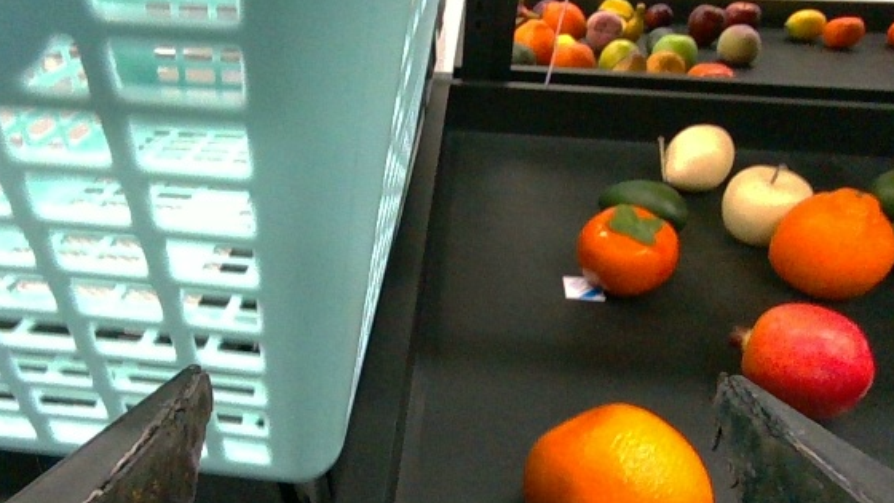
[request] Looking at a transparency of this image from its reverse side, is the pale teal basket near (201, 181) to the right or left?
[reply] right
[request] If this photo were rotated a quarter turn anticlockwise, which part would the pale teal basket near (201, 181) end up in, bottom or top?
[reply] bottom
